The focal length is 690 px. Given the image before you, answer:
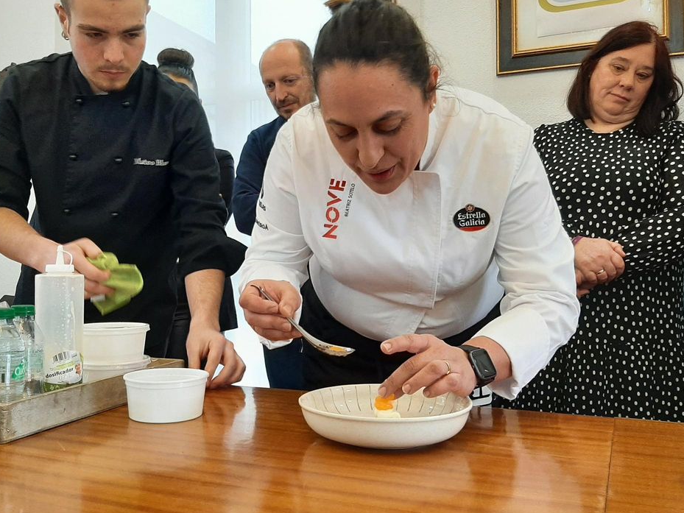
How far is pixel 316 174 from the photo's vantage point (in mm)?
1377

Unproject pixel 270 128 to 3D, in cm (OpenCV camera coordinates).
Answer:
(-27, -48, 256)

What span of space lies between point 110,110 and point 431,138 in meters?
0.87

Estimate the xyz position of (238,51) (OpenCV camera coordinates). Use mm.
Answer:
(-509, -1014, 3395)

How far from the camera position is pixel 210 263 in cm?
162

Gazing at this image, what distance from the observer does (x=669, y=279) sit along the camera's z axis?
192 cm

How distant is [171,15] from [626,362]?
283 centimetres

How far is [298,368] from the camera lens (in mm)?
2311

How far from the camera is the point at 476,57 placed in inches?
106

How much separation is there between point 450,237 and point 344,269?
8.7 inches

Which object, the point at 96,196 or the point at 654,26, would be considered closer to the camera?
the point at 96,196

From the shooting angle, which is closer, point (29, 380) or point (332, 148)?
point (29, 380)

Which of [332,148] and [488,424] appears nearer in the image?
[488,424]

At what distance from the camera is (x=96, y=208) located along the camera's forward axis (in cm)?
174

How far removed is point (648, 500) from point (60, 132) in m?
1.52

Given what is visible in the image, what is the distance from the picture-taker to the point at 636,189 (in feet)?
6.22

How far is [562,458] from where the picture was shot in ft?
3.07

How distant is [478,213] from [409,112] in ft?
0.96

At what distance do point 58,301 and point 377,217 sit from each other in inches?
23.5

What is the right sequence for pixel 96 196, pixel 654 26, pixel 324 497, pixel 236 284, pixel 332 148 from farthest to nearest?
1. pixel 236 284
2. pixel 654 26
3. pixel 96 196
4. pixel 332 148
5. pixel 324 497

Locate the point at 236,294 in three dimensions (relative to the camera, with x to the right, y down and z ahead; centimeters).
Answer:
(-54, 19, 352)

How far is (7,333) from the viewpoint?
1.04 metres

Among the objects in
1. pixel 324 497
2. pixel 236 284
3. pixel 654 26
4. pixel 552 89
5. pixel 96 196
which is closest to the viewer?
pixel 324 497
